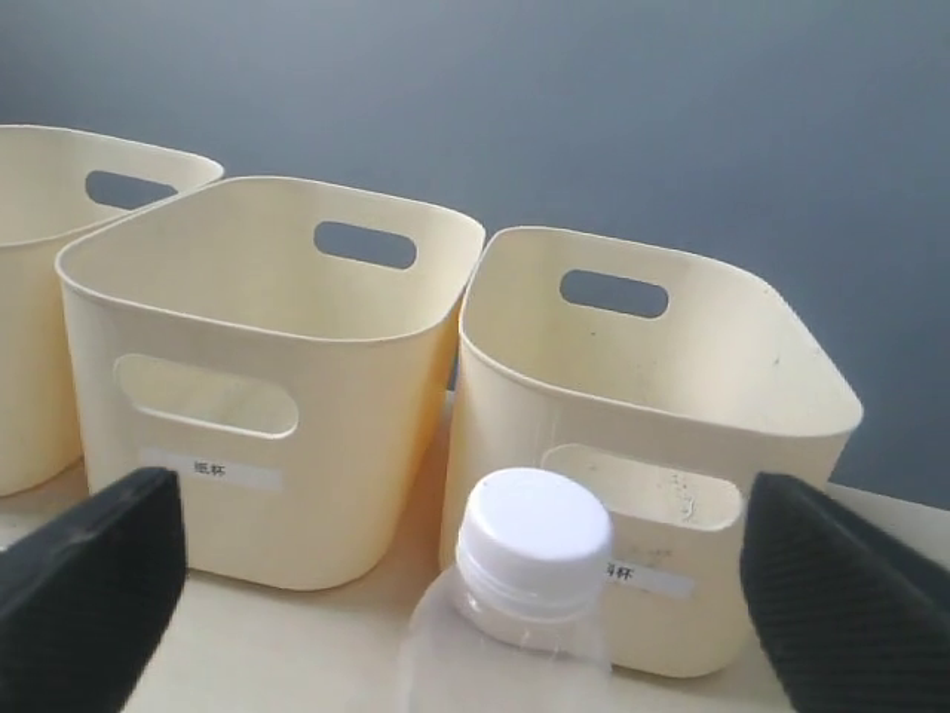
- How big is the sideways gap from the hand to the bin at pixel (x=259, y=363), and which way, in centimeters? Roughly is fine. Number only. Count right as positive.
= -8
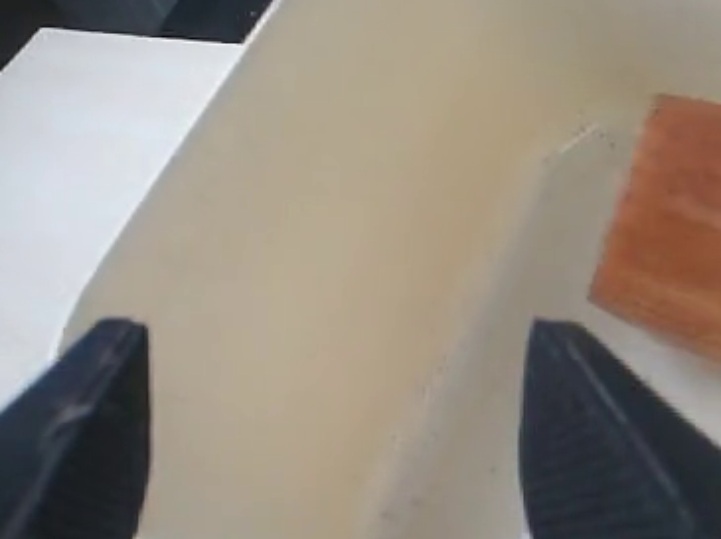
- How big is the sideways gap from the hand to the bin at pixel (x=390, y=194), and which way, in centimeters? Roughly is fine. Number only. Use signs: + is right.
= 2
